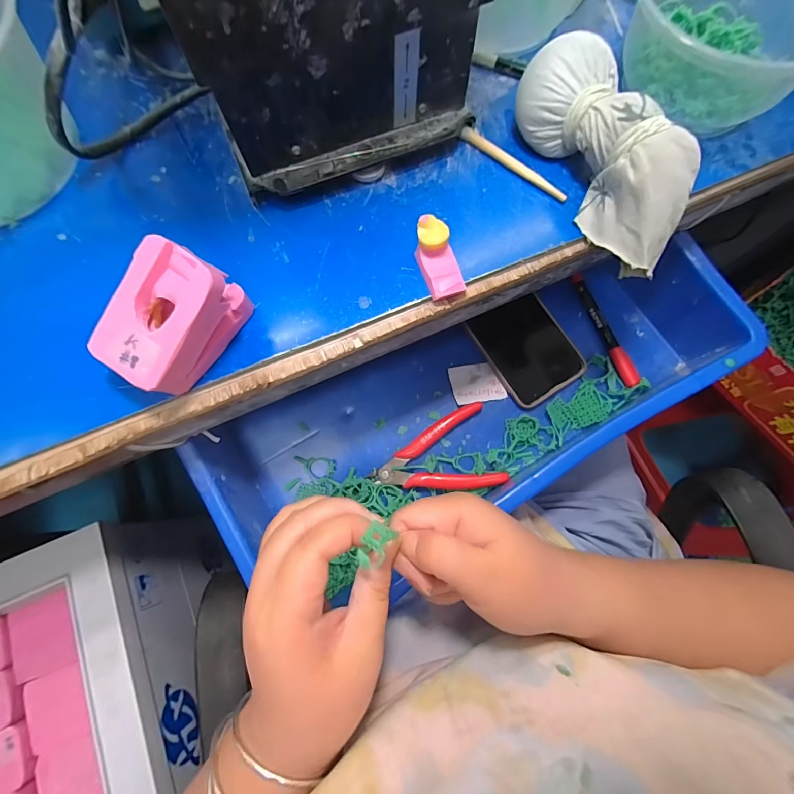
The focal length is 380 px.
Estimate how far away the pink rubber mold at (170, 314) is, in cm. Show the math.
Opposite edges: (209, 263), (129, 384)
Physical size across the view ≈ 7.8 cm
Apparent size = √((209 − 129)² + (384 − 263)²) = 145 px
Depth = focal length × physical size ÷ apparent size = 380 × 7.8 ÷ 145 = 20.4 cm
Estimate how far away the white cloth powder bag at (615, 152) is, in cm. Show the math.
Opposite edges: (528, 64), (676, 226)
Physical size across the view ≈ 13.3 cm
Apparent size = √((676 − 528)² + (226 − 64)²) = 219 px
Depth = focal length × physical size ÷ apparent size = 380 × 13.3 ÷ 219 = 23.1 cm
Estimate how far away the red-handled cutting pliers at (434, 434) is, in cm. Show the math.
Opposite edges: (373, 475), (510, 476)
Physical size across the view ≈ 12.4 cm
Apparent size = √((510 − 373)² + (476 − 475)²) = 137 px
Depth = focal length × physical size ÷ apparent size = 380 × 12.4 ÷ 137 = 34.4 cm
